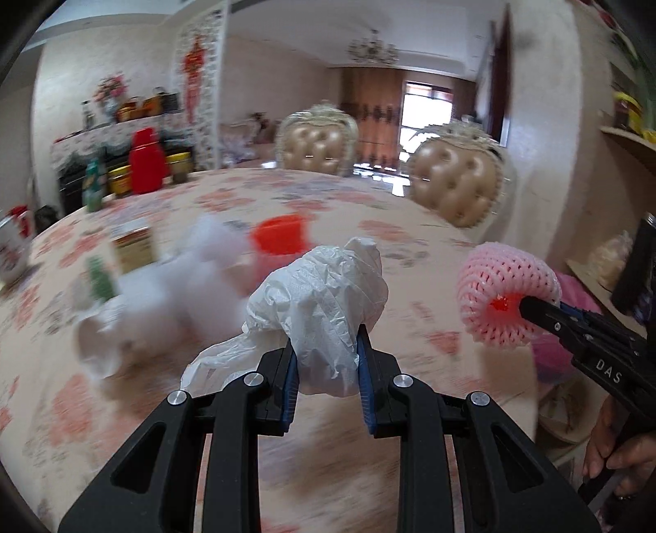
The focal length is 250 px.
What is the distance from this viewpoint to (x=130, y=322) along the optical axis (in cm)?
15.6

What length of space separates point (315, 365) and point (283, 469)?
0.344ft

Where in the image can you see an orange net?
[279, 242]

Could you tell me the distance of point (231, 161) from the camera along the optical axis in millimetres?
2532

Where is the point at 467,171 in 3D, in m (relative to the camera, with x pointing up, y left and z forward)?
(0.432, -0.597, 0.929)

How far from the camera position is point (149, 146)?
637 mm

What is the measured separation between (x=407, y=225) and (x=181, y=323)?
1.573 ft

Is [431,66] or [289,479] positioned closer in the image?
[289,479]

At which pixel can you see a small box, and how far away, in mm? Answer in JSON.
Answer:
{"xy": [133, 246], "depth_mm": 211}

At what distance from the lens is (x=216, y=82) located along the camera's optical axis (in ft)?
5.781

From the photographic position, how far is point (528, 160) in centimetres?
71.8

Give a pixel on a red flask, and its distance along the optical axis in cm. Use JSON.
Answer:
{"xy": [146, 162], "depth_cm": 64.8}

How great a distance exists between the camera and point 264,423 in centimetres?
6.1

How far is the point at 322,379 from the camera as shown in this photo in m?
0.099

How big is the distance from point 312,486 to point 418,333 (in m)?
0.189

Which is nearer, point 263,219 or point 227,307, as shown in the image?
point 227,307

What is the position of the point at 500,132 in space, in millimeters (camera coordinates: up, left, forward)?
(1259, -1541, 1652)

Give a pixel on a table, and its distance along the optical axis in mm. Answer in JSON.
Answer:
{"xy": [369, 213], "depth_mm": 578}

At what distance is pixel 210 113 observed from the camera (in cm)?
196.4

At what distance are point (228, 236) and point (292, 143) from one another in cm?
135.8

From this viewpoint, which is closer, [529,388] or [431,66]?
[529,388]

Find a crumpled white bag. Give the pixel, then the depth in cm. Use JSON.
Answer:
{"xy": [324, 312], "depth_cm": 11.0}
